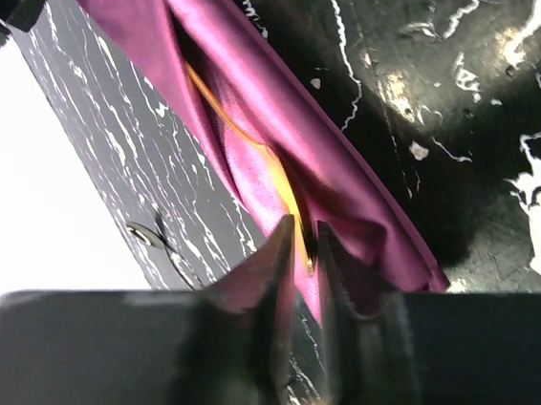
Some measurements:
Question: Distance from the end of the fingers to the fabric at (133, 1), please. Answer in a sentence.
Answer: Measured from the fingertips, the fabric at (133, 1) is 13.1cm away.

